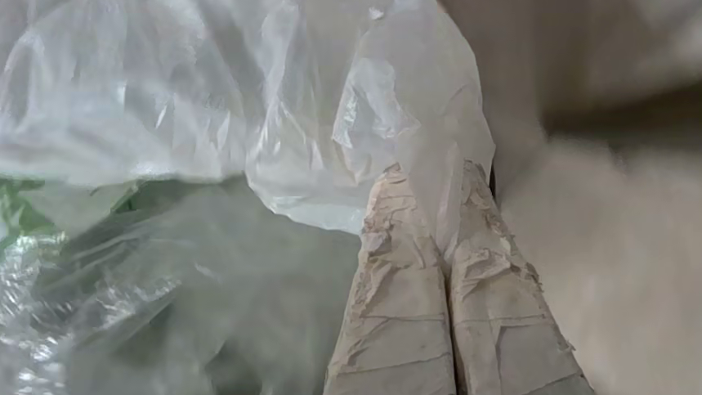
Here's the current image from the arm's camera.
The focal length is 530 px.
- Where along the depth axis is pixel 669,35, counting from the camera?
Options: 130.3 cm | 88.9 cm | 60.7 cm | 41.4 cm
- 41.4 cm
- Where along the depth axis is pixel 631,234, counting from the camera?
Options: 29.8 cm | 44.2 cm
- 44.2 cm
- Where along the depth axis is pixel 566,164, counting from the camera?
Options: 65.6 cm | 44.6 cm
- 44.6 cm
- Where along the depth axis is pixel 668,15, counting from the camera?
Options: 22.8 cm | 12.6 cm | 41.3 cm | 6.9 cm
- 41.3 cm
